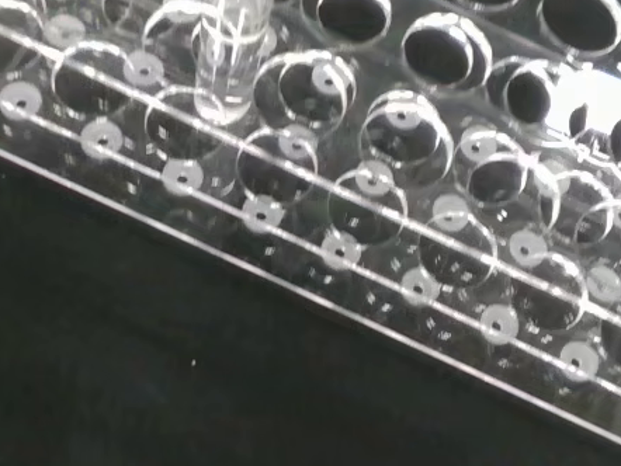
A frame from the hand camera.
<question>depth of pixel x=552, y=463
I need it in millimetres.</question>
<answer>230 mm.</answer>
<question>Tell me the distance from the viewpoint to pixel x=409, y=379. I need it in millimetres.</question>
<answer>231 mm.</answer>
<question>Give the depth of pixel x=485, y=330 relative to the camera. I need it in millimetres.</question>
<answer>234 mm.</answer>
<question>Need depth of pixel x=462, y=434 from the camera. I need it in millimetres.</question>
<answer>228 mm.</answer>
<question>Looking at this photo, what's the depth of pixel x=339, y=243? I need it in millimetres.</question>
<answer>236 mm.</answer>
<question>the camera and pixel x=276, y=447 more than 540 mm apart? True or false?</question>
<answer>False.</answer>
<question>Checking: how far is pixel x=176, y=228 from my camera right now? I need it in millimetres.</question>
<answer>233 mm.</answer>
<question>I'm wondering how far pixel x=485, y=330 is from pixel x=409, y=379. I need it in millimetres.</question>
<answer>25 mm.</answer>
